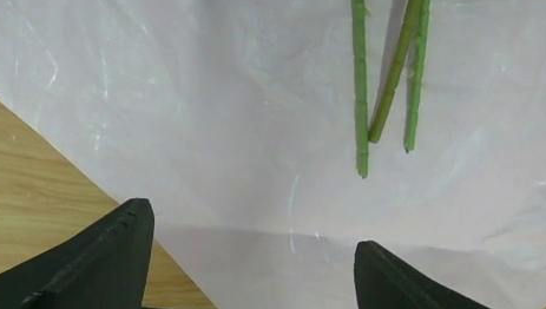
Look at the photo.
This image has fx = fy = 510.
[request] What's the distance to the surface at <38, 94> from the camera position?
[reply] 25.5 cm
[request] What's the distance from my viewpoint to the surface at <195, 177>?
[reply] 28.4 cm
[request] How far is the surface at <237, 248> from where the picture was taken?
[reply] 31.0 cm
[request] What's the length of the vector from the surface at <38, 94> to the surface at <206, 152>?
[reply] 9.1 cm
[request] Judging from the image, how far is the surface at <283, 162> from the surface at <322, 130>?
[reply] 2.8 cm
